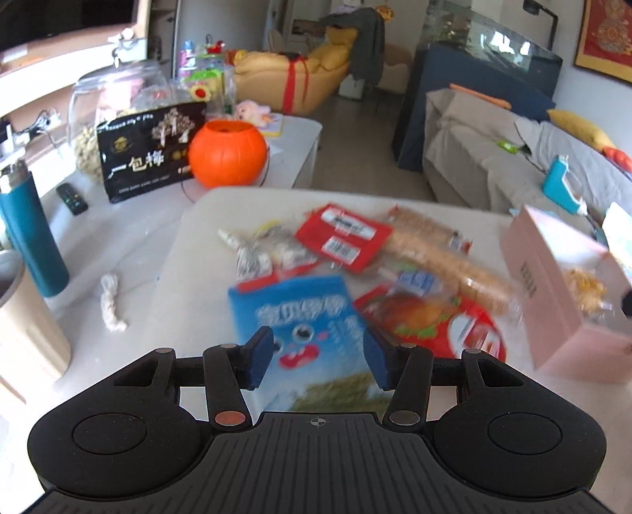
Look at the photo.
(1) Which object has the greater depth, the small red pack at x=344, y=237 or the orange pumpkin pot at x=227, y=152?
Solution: The orange pumpkin pot.
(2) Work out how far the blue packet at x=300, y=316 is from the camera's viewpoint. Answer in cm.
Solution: 19.9 cm.
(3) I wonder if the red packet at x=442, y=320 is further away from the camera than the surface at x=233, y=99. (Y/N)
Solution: N.
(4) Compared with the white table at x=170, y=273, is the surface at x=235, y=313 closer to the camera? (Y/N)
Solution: Y.
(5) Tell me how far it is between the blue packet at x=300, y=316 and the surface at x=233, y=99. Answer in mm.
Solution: 631 mm.
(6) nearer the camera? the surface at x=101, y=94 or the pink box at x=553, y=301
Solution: The pink box at x=553, y=301.
